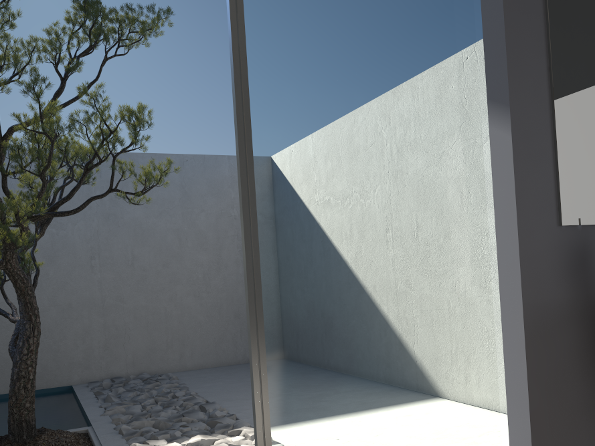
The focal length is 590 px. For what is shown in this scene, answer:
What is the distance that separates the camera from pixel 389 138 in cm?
189

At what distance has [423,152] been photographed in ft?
6.35

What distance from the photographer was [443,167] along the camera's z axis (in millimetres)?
1965

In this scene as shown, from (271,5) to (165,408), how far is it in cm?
416

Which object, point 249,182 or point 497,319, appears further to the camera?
point 497,319

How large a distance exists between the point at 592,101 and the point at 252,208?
1.30 meters

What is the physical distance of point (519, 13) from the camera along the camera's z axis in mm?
2014

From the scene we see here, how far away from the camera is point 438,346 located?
1884mm

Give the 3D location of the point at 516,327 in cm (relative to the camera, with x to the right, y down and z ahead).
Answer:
(72, 34, 192)

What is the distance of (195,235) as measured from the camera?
759 centimetres

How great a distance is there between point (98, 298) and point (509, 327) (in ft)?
19.5

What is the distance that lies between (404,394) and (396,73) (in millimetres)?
1012

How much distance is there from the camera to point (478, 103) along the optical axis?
6.74ft

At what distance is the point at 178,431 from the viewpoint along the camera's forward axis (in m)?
4.20

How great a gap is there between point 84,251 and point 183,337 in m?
1.59

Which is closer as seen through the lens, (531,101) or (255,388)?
(255,388)

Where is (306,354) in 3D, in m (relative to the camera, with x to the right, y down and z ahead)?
(0.03, 0.38, 1.69)

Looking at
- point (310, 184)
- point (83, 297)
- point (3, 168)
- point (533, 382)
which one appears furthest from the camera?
point (83, 297)

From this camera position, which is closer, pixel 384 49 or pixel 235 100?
pixel 235 100

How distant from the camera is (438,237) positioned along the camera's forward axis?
1927 mm

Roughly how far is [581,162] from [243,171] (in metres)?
1.20

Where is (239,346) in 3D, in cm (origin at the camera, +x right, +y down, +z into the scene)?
(-77, 162, 767)

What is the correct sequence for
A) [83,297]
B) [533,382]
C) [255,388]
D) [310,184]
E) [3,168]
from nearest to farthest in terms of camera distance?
[255,388], [310,184], [533,382], [3,168], [83,297]
